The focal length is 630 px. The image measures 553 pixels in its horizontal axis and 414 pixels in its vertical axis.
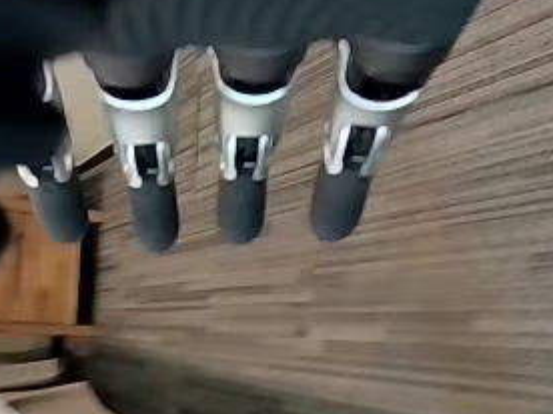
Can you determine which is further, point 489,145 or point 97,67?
point 489,145

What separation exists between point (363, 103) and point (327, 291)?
3.039ft

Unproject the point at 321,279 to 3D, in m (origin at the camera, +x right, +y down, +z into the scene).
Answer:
(0.074, 0.119, 1.060)

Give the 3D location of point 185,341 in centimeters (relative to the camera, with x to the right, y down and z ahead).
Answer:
(-19.8, 29.3, 136.9)

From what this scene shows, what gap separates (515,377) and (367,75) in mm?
729

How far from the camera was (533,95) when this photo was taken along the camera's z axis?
84.0 centimetres

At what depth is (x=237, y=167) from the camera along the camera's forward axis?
16.2cm

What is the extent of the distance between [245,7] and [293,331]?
3.382 feet

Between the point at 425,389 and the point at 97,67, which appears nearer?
the point at 97,67

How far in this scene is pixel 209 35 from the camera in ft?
0.275

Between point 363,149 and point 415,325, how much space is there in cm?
78.6

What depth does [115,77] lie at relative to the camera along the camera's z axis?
13.2 cm

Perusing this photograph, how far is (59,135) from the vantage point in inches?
3.04

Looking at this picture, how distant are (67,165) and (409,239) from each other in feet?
2.699

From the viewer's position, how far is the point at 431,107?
959 mm

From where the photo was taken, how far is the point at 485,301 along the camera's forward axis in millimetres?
817

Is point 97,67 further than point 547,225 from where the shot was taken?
No

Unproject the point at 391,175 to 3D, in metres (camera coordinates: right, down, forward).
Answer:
(0.163, -0.041, 0.988)

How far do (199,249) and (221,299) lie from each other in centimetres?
15.5

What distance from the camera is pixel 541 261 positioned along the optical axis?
2.549 ft

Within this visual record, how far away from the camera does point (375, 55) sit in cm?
11.1
